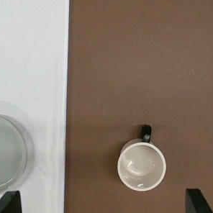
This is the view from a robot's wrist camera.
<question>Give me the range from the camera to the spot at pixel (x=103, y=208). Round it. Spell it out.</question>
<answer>Twenty-six inches</answer>
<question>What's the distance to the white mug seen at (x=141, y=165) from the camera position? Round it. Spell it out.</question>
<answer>Twenty-five inches</answer>
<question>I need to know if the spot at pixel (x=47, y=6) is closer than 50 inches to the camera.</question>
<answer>Yep</answer>
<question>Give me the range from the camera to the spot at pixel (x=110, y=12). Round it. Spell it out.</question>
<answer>Twenty-five inches</answer>
